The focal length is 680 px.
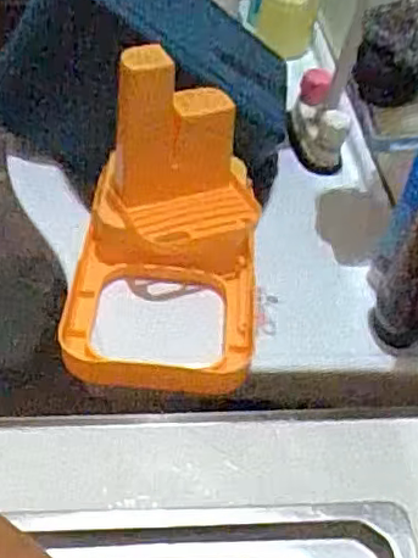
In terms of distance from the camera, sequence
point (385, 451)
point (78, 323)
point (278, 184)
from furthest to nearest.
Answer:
point (278, 184) > point (78, 323) > point (385, 451)

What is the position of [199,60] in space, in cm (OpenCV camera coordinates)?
(-1.6, -26.6, 92.3)

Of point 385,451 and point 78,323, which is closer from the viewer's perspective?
point 385,451

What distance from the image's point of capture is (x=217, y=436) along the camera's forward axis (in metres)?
0.64

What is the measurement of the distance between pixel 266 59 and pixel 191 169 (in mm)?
230

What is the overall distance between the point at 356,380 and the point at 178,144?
0.34 m

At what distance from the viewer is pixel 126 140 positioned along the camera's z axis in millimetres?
843

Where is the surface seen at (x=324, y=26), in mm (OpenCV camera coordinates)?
(170, -371, 1145)

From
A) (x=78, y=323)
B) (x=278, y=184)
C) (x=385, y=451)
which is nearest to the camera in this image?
(x=385, y=451)

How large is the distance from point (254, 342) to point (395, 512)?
0.22 m

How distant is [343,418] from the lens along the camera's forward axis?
0.66 meters

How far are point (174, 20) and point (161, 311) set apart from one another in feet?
1.18

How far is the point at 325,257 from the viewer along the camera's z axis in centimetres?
86.4

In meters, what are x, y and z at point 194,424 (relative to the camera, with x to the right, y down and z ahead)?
(-0.014, 0.140, 0.642)

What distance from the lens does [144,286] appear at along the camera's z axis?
0.80m

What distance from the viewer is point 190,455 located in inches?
24.31

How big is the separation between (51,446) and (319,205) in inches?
20.15

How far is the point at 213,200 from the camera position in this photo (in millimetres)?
817

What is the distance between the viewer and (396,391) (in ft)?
2.46

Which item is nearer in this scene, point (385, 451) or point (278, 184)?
point (385, 451)

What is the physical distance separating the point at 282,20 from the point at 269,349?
0.61 m

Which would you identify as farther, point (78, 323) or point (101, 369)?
point (78, 323)

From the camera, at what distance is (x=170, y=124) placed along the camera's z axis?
0.81 meters
